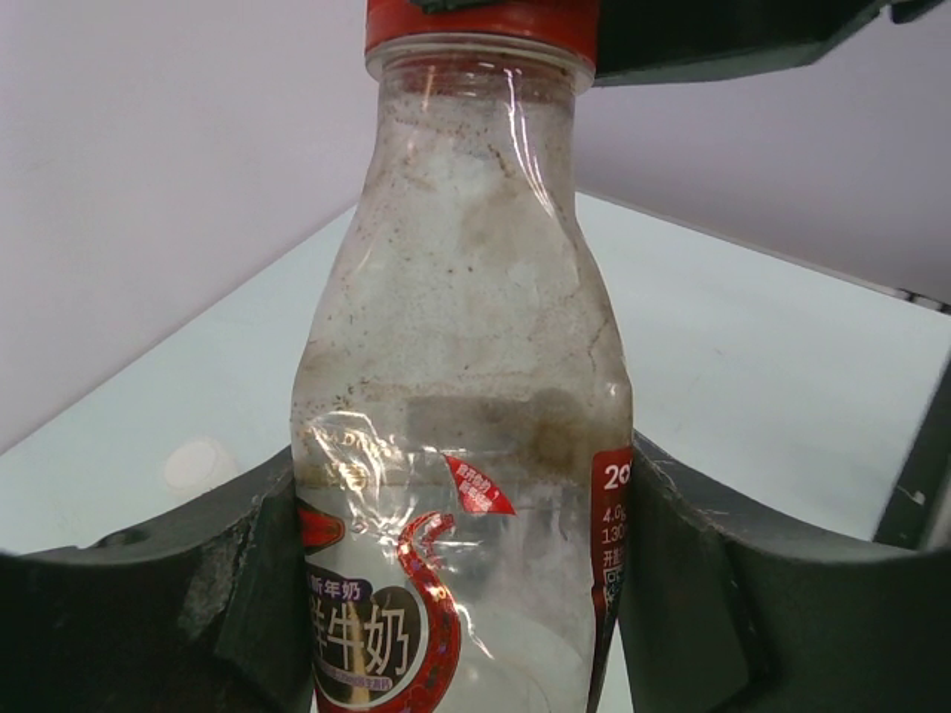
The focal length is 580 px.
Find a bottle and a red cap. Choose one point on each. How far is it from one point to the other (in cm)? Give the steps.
Bottle: pixel (461, 419), depth ≈ 9.9 cm
Red cap: pixel (562, 23), depth ≈ 10.0 cm
Difference across the image ≈ 7.1 cm
Depth difference = 10.0 − 9.9 = 0.1 cm
Total distance = √(difference across the image² + depth difference²) = √(7.1² + 0.1²) = 7.1 cm
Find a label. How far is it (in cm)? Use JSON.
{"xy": [612, 464], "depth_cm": 10.9}
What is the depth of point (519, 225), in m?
0.104
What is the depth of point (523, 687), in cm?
10.4
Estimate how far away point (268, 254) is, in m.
0.758
